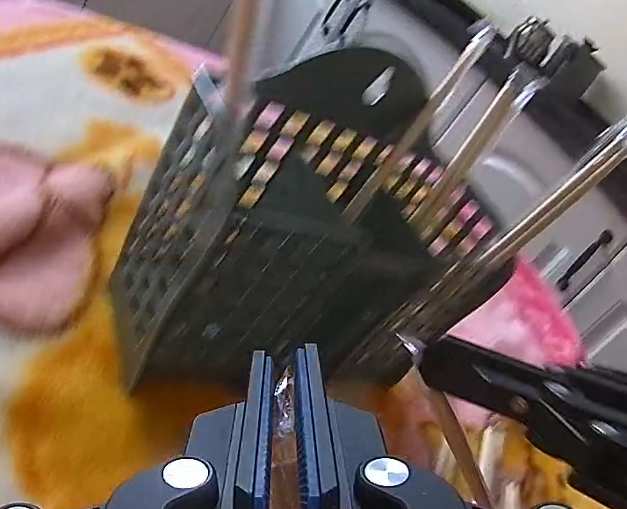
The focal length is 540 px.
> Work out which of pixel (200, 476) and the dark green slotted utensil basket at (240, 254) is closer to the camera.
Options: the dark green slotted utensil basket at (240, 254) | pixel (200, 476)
pixel (200, 476)
